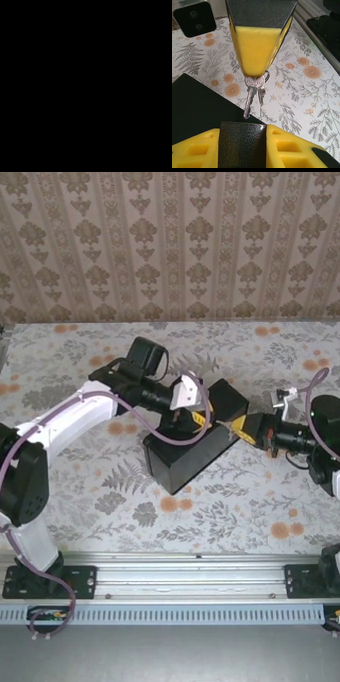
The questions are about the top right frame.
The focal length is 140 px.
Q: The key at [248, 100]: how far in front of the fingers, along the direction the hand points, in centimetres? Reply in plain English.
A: The along-axis distance from the fingertips to the key at [248, 100] works out to 2.0 cm.
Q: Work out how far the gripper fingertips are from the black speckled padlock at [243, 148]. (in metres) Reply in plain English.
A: From the fingertips, the distance to the black speckled padlock at [243, 148] comes to 0.013 m.
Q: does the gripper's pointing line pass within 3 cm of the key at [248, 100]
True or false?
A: True.
